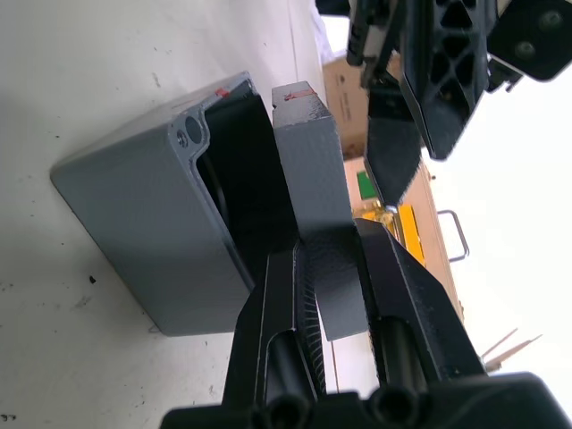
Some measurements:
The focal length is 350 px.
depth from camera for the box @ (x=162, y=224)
9.8 centimeters
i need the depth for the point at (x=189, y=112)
9.4 centimeters
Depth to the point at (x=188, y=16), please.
18.8 centimeters
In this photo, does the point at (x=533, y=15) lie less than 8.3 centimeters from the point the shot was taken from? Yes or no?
no
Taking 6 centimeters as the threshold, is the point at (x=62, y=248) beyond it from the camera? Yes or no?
yes
